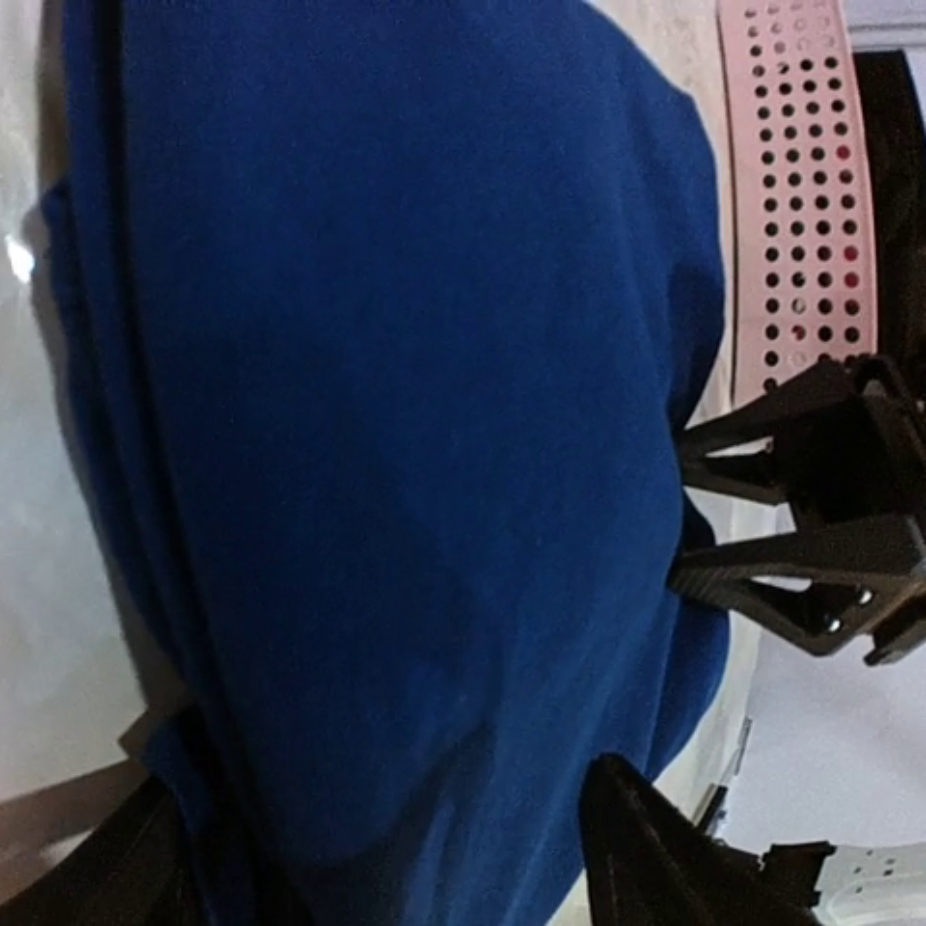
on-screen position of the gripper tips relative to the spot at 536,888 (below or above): above
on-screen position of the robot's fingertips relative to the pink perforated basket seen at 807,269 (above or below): below
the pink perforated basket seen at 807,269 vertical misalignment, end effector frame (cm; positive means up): 5.2
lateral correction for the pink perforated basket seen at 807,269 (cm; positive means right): 22.5
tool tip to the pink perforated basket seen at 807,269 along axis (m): 0.253
